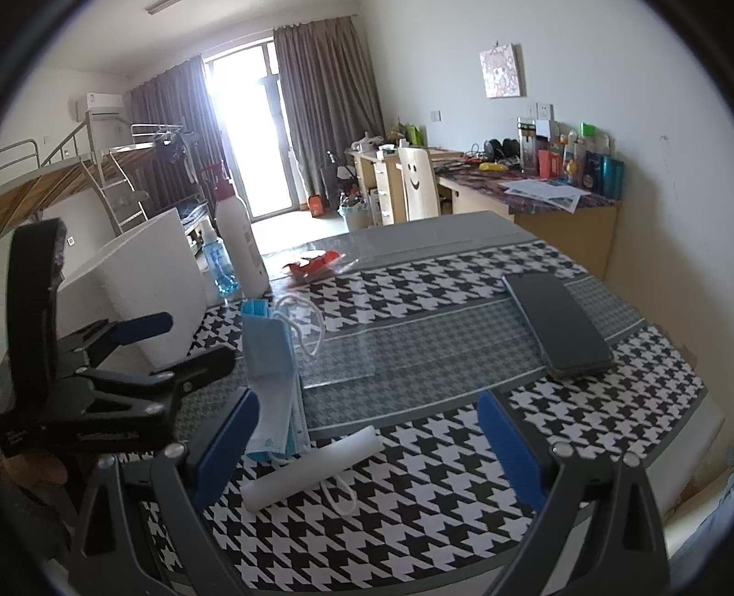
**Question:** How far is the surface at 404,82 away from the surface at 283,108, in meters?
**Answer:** Looks like 1.739 m.

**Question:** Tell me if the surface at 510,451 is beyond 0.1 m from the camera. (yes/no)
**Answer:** No

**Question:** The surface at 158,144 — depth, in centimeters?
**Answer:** 182.6 cm from the camera.

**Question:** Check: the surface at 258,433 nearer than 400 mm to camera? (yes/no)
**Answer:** Yes

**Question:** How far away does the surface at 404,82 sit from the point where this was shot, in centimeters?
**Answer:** Close to 200.3 cm.

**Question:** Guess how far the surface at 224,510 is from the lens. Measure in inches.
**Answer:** Around 5.8 in.

